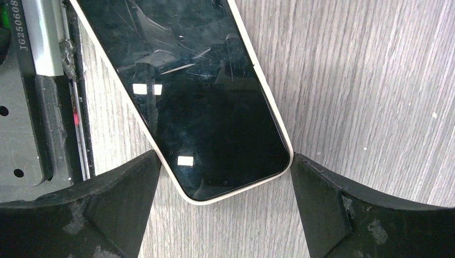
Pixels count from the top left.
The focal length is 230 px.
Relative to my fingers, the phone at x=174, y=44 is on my left.
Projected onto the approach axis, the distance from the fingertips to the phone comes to 3.1 centimetres.
